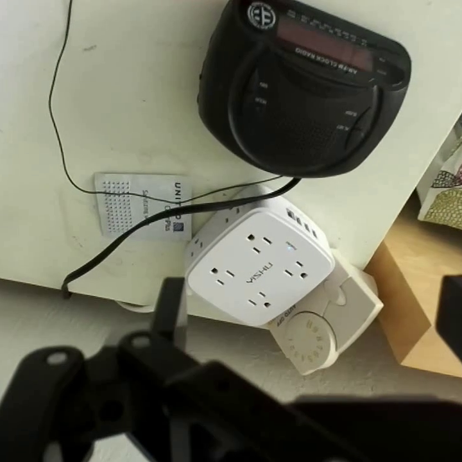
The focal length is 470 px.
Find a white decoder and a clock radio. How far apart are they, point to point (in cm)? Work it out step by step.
White decoder: at (260, 267), depth ≈ 39.1 cm
Clock radio: at (303, 115), depth ≈ 30.7 cm
Offset in the image plane ≈ 10.7 cm
Depth offset = 39.1 - 30.7 = 8.4 cm
Distance = √(offset in the image plane² + depth offset²) = √(10.7² + 8.4²) = 13.6 cm
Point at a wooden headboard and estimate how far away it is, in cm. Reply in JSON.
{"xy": [422, 283], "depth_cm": 43.3}
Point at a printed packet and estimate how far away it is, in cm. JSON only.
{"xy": [134, 208], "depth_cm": 39.7}
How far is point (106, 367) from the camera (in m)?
0.113
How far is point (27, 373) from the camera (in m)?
0.102
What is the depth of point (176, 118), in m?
0.358
